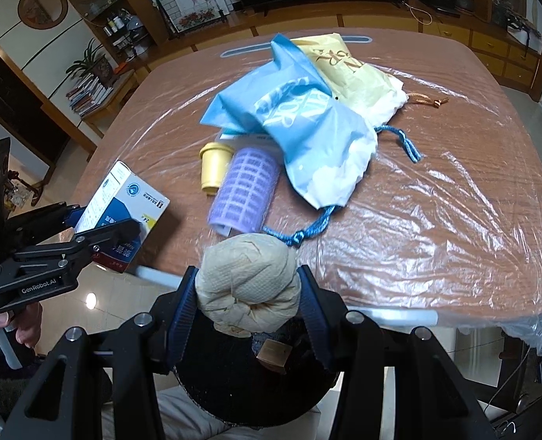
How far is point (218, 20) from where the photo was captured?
1.30 meters

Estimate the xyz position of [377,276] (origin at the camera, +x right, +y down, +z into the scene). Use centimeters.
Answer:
(7.6, 3.9, 15.6)

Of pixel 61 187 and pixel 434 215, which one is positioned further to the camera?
pixel 61 187

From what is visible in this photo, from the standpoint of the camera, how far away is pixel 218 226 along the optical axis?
18.7 centimetres

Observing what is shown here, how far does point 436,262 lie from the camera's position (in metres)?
0.15

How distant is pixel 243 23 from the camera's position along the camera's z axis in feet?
3.94

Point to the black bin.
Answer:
(253, 381)

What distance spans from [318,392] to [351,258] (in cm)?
18.6

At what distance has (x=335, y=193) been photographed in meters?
0.16

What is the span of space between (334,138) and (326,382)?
0.846 ft

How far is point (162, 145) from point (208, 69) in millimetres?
180

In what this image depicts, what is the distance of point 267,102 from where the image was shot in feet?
0.46

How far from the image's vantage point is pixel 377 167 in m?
0.19

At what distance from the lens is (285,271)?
10.1 cm

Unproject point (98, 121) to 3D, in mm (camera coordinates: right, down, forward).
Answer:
(-1316, -765, 1393)

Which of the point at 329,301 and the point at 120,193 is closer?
the point at 329,301

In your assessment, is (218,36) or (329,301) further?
(218,36)

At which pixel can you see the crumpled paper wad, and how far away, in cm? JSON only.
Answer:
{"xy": [247, 280], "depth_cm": 10.0}

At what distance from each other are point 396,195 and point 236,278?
0.15 meters
